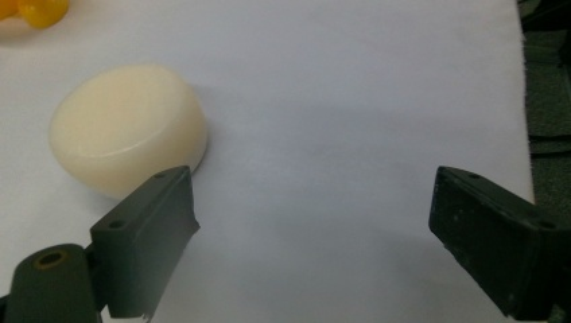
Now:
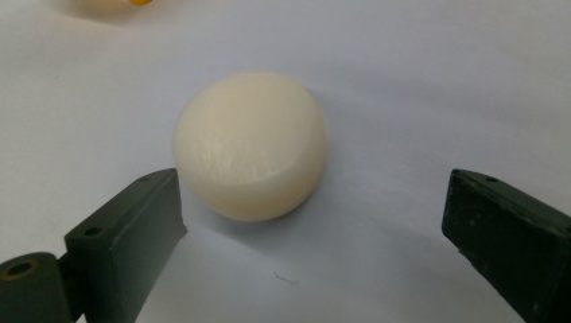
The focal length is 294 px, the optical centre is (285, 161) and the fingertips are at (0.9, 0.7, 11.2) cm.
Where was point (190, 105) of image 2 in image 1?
[71, 97]
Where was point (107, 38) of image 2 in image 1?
[4, 61]
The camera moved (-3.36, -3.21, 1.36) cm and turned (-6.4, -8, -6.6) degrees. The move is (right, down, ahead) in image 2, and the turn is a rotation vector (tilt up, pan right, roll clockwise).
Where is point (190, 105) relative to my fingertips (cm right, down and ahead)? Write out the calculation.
In image 1: (71, 97)
Lens distortion: small
Without the rotation = (71, 97) rotated by (6.4, 8, 6.6) degrees = (132, 48)
Parallax in x = 132 − 190 = -58 px
Pixels from centre = 132 − 285 = -153 px
Depth = (focal length × move right − pixels from centre × move ahead) / parallax = (294 × (-3.36) − (-153) × 1.36) / (-58) = (-987.84 − (-208.08)) / (-58) = -779.76 / (-58) = 13.4 cm
Right of the camera = (x − centre x) × depth / focal length = (190 − 285) × 13.4 / 294 = -4.3 cm
Down from the camera = (y − centre y) × depth / focal length = (105 − 161) × 13.4 / 294 = -2.6 cm
From the fingertips = (right, down, depth) − fingertips = (-4.3, -2.6, 13.4) − (0.9, 0.7, 11.2) = (-5.2, -3.3, 2.2) cm
Between the fingers? no
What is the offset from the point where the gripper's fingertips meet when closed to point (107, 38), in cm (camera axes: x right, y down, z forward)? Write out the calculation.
In image 1: (4, 61)
Lens distortion: small
Without the rotation = (4, 61) rotated by (6.4, 8, 6.6) degrees = (76, 8)
Parallax in x = 76 − 107 = -31 px
Pixels from centre = 76 − 285 = -209 px
Depth = (focal length × move right − pixels from centre × move ahead) / parallax = (294 × (-3.36) − (-209) × 1.36) / (-31) = (-987.84 − (-284.24)) / (-31) = -703.6 / (-31) = 22.7 cm
Right of the camera ≈ -13.9 cm
Down from the camera ≈ -9.6 cm
From the fingertips = (right, down, depth) − fingertips = (-13.9, -9.6, 22.7) − (0.9, 0.7, 11.2) = (-14.8, -10.3, 11.5) cm
Between the fingers? no
